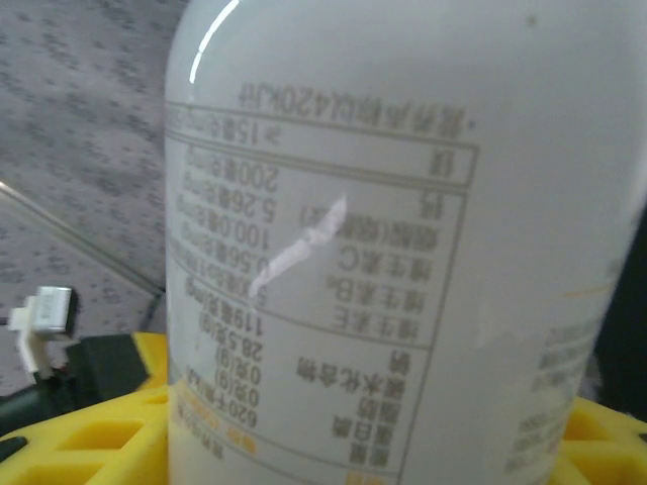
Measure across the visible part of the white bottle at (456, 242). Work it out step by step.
True size ≈ 6.7 cm
Edges: (169, 242), (628, 242)
Apparent size = 628 − 169 = 459 px
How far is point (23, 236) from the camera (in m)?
0.768
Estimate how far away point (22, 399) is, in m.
0.292
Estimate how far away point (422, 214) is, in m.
0.047
